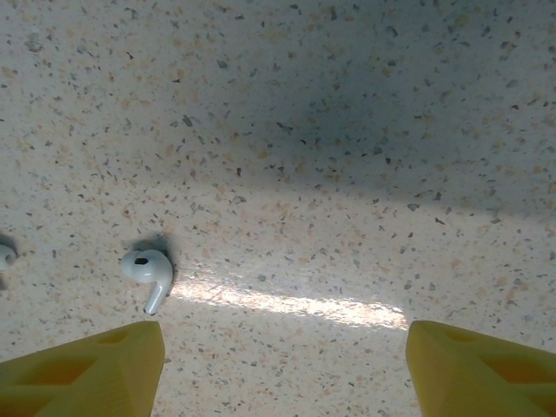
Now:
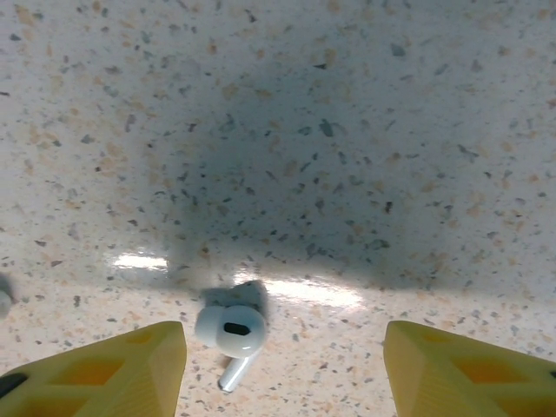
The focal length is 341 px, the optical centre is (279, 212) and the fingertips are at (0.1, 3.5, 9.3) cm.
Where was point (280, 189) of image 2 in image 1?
[166, 165]
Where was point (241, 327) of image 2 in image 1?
[143, 260]
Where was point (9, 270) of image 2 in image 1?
[13, 234]
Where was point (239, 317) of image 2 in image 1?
[144, 254]
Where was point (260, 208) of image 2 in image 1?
[156, 180]
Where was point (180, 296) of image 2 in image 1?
[116, 246]
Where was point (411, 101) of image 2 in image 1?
[238, 96]
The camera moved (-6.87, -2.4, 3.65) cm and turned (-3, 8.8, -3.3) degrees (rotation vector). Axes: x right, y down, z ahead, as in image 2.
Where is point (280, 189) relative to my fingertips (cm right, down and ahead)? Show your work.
Same point in image 1: (166, 165)
Lens distortion: small
Without the rotation = (166, 165) rotated by (3, -8.8, 3.3) degrees = (107, 134)
Shift in x = 107 - 280 = -173 px
Pixels from centre = 107 - 279 = -172 px
Depth = (focal length * move right - pixels from centre * move ahead) / shift = (341 * (-6.87) - (-172) * 3.65) / (-173) = (-2342.67 - (-627.8)) / (-173) = -1714.87 / (-173) = 9.9 cm
Right of the camera = (x - centre x) * depth / focal length = (280 - 279) * 9.9 / 341 = 0.0 cm
Down from the camera = (y - centre y) * depth / focal length = (189 - 212) * 9.9 / 341 = -0.7 cm
Offset = (right, down, depth) - fingertips = (0.0, -0.7, 9.9) - (0.1, 3.5, 9.3) = (-0.1, -4.2, 0.6) cm
Between the fingers? no
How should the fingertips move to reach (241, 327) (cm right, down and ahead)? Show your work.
Same point in image 1: (143, 260)
Lens distortion: small
Without the rotation = (143, 260) rotated by (3, -8.8, 3.3) degrees = (77, 235)
Shift in x = 77 - 241 = -164 px
Pixels from centre = 77 - 279 = -202 px
Depth = (focal length * move right - pixels from centre * move ahead) / shift = (341 * (-6.87) - (-202) * 3.65) / (-164) = (-2342.67 - (-737.3)) / (-164) = -1605.37 / (-164) = 9.8 cm
Right of the camera = (x - centre x) * depth / focal length = (241 - 279) * 9.8 / 341 = -1.1 cm
Down from the camera = (y - centre y) * depth / focal length = (327 - 212) * 9.8 / 341 = 3.3 cm
Offset = (right, down, depth) - fingertips = (-1.1, 3.3, 9.8) - (0.1, 3.5, 9.3) = (-1.2, -0.2, 0.5) cm
Between the fingers? yes
